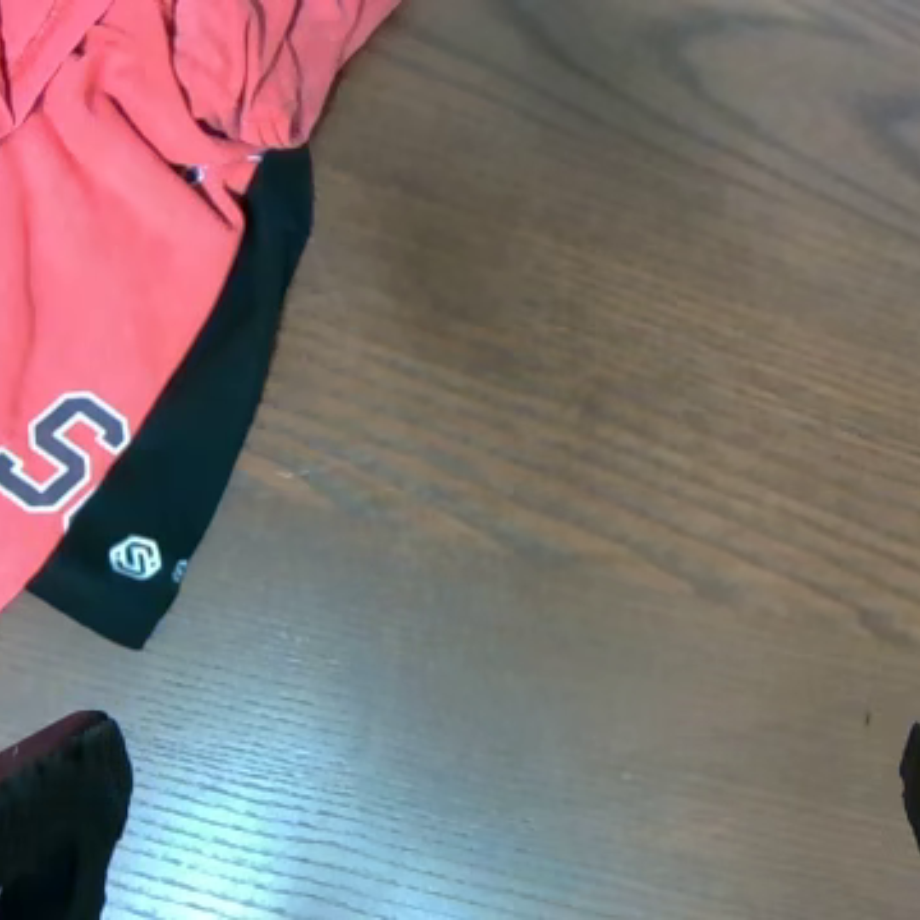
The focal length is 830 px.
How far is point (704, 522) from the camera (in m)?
0.375
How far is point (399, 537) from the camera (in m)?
0.353
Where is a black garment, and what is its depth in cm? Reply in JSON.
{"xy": [113, 571], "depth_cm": 32.4}
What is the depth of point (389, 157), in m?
0.366
